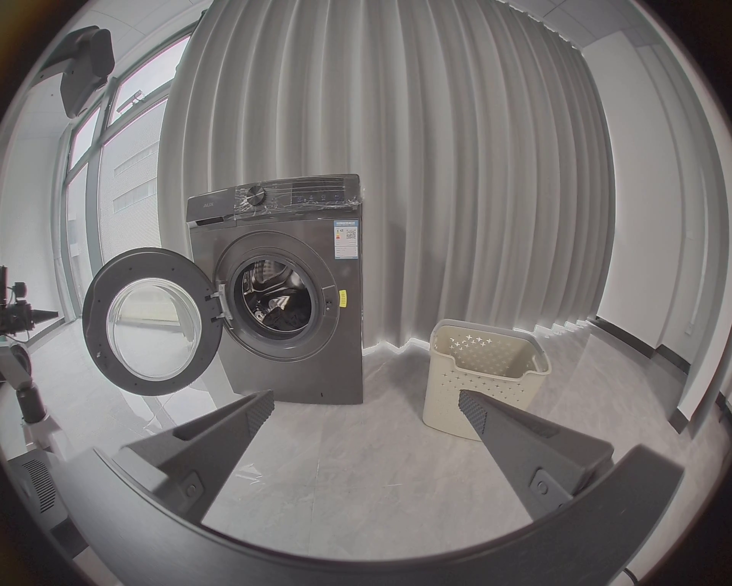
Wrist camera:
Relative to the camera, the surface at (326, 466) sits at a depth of 50.1 centimeters.
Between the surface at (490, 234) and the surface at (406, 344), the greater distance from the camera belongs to the surface at (406, 344).
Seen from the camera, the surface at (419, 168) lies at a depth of 87.7 centimeters.
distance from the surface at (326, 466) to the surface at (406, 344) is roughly 81.8 centimeters
